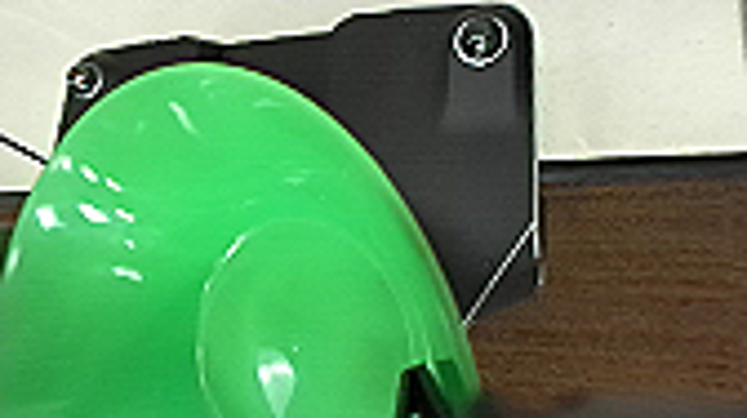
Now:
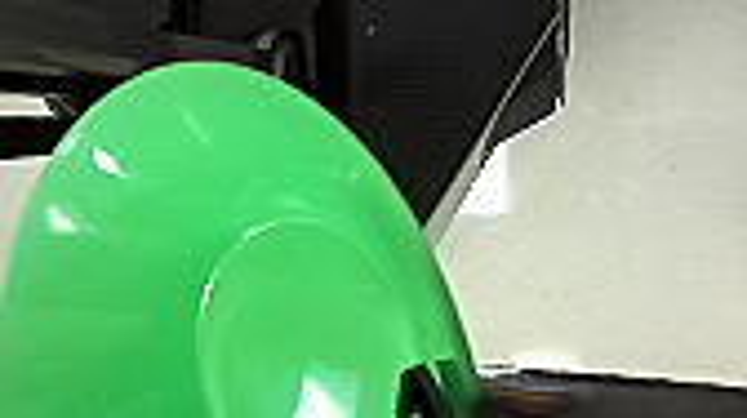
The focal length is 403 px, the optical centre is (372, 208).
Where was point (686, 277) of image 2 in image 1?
out of view
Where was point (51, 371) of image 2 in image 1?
out of view
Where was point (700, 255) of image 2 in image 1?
out of view
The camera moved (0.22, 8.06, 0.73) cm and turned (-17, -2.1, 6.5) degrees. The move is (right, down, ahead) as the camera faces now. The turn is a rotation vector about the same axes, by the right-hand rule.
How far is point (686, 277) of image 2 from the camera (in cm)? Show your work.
In image 1: out of view, so can't triangulate
Depth ≈ 64.2 cm
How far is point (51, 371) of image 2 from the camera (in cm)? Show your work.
In image 1: out of view, so can't triangulate
Depth ≈ 17.1 cm
